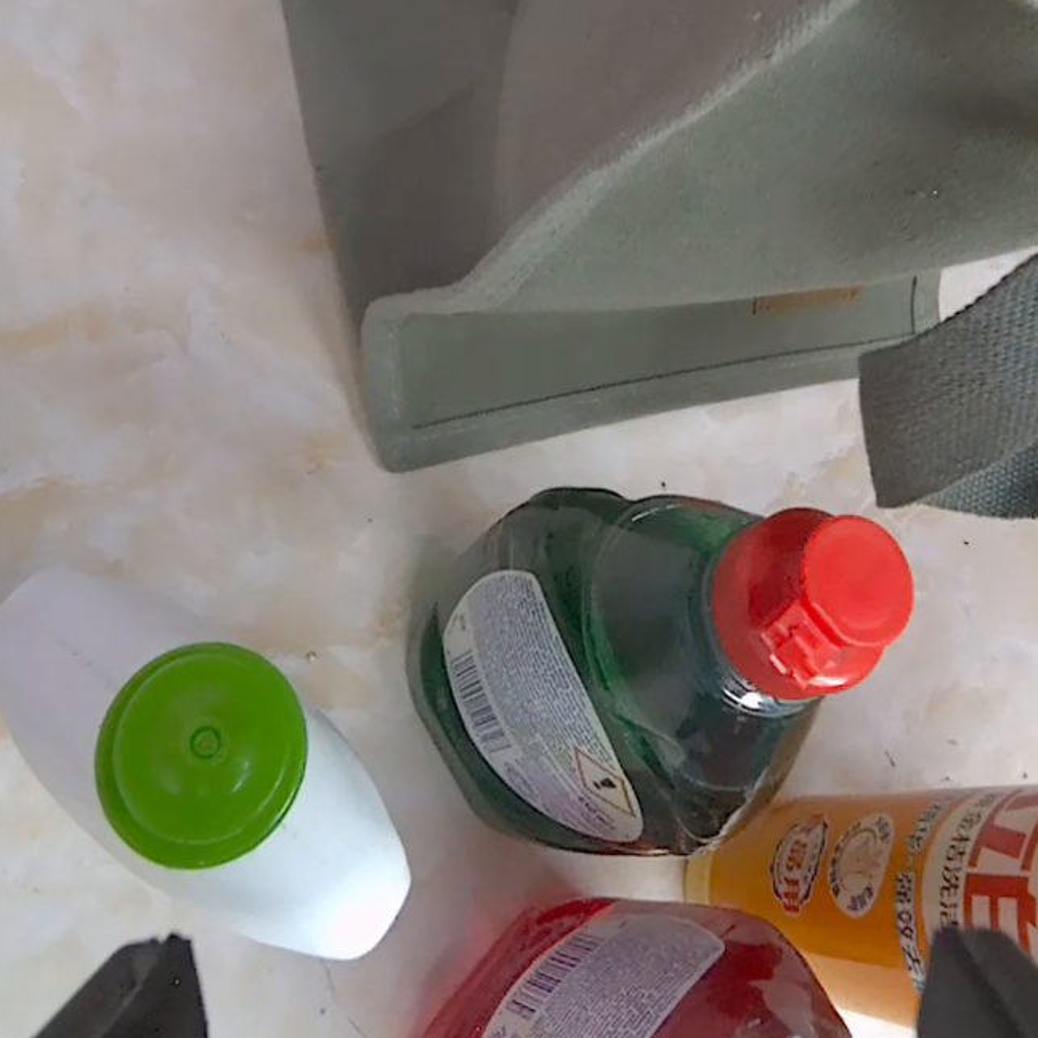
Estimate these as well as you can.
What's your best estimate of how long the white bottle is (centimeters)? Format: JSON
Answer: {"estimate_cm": 8.6}
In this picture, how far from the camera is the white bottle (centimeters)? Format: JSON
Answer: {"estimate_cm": 14.3}
